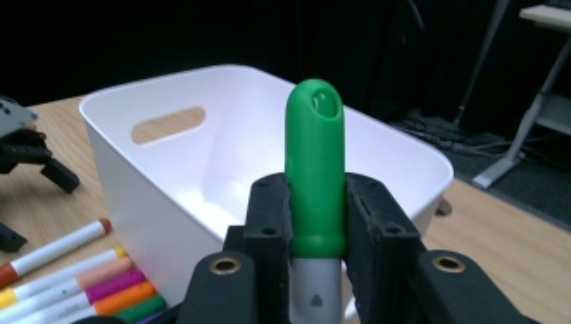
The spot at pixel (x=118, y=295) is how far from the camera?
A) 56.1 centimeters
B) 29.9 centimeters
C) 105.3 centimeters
B) 29.9 centimeters
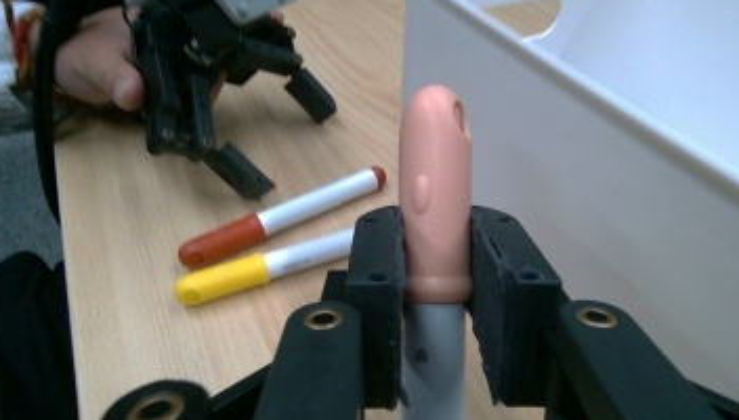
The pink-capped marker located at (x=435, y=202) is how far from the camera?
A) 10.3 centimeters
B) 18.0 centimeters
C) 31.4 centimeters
A) 10.3 centimeters
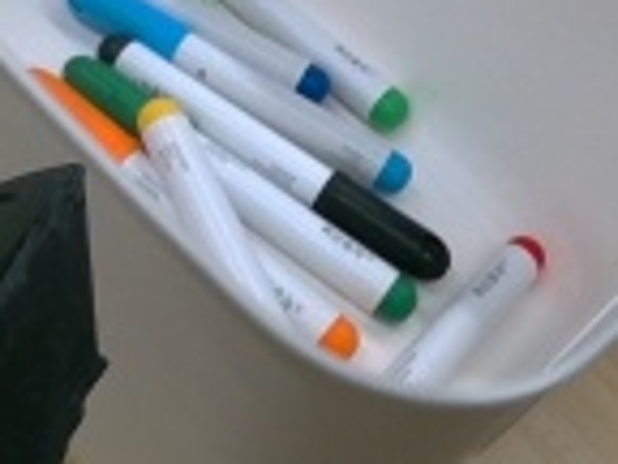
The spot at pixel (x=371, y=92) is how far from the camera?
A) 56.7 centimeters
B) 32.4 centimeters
B) 32.4 centimeters
